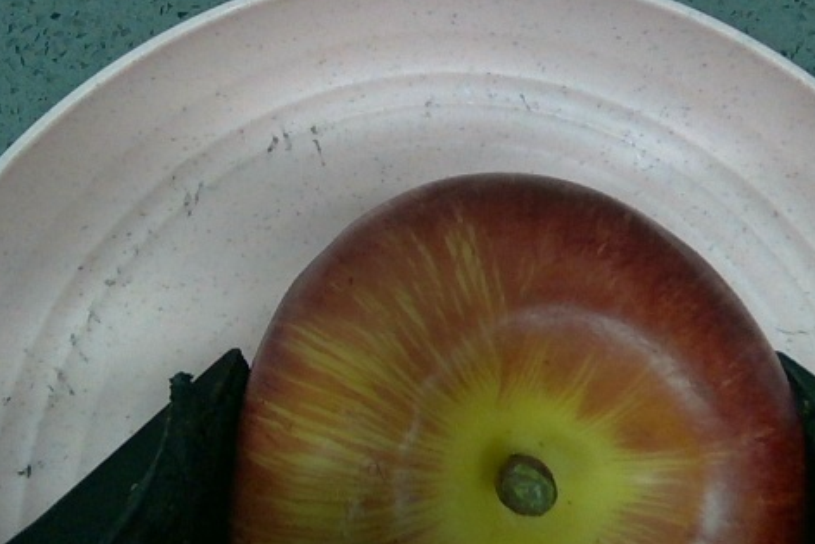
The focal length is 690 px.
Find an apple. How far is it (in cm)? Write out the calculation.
Location: (518, 429)
Endpoints: (240, 415), (796, 415)
Apparent size = 796 - 240 = 556 px
Real size: about 6.4 cm
Depth = focal length * real size / apparent size = 690 * 6.4 / 556 = 7.9 cm
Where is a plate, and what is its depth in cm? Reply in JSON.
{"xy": [132, 244], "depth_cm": 14.3}
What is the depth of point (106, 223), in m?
0.14
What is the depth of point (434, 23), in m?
0.15
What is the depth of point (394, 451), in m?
0.07
